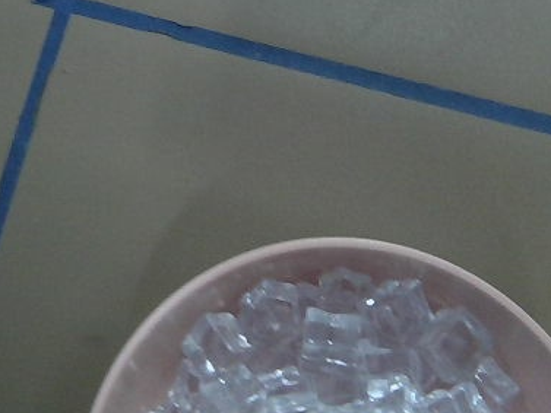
Weighing the spot at pixel (411, 353) against the spot at pixel (541, 205) for camera distance, the nearer is the spot at pixel (411, 353).
Weighing the spot at pixel (475, 123) against the spot at pixel (198, 349) for camera distance, the nearer is the spot at pixel (198, 349).
Looking through the camera, the spot at pixel (297, 165) is about thirty-six centimetres away.
The spot at pixel (484, 231) lies at roughly thirty-six centimetres from the camera.
